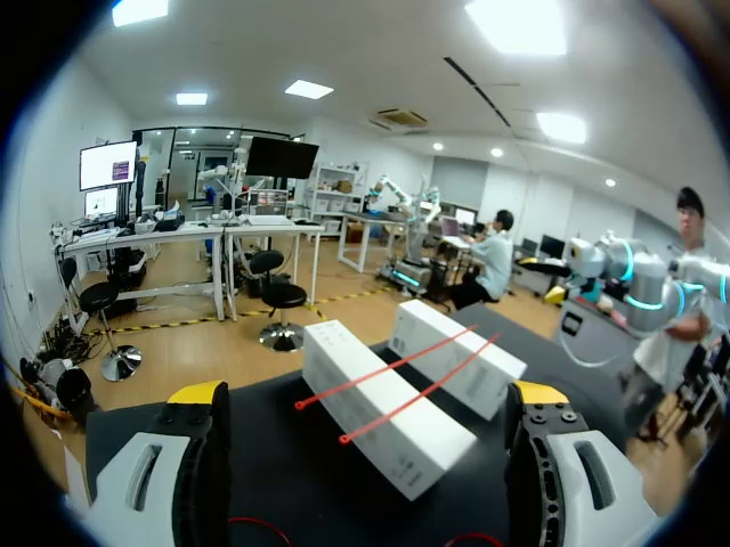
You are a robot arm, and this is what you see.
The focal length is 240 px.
distance camera to the boxes at <382, 399> (feet):
0.8
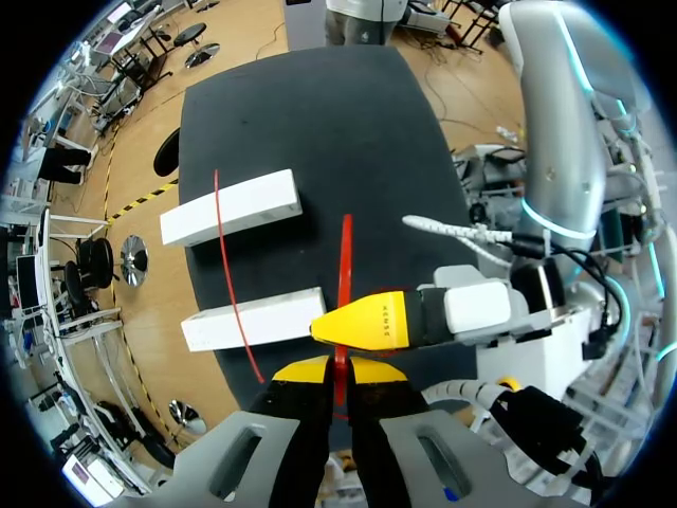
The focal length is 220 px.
distance camera to the matte black tabletop at <317, 118> (feet):
1.5
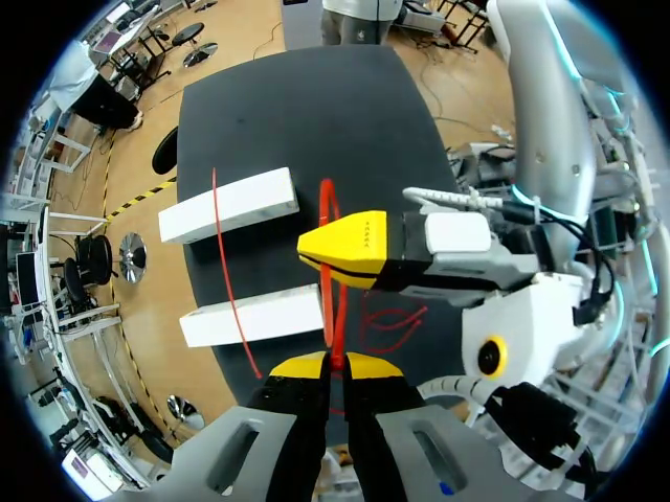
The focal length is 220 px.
distance camera to the surface at <201, 228> (feet):
1.1
